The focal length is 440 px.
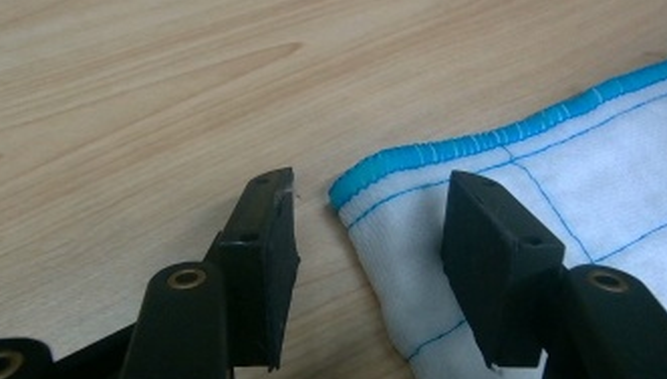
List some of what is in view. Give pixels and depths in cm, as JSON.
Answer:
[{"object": "cloth", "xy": [611, 194], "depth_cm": 10.7}]

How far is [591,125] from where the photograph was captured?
0.434 feet

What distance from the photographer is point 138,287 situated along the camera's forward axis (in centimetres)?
10.1

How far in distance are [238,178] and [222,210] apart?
10 mm

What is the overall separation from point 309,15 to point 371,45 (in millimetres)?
25

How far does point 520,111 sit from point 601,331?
9.6 cm

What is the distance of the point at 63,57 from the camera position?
13.4 centimetres

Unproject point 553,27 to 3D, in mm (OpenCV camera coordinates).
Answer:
(80, -59, 160)

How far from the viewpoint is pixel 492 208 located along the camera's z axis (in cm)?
7.8

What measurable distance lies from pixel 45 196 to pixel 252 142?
55 millimetres

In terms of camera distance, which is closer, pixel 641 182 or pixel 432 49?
pixel 641 182

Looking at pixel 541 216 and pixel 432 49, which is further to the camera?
pixel 432 49

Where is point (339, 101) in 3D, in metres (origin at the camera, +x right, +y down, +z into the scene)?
(0.002, -0.027, 0.134)

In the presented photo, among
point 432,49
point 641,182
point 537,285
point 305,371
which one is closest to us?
point 537,285

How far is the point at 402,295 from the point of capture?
92 mm

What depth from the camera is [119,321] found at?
0.10 meters

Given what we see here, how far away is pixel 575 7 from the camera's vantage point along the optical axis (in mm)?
167

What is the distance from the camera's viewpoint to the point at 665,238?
101 mm
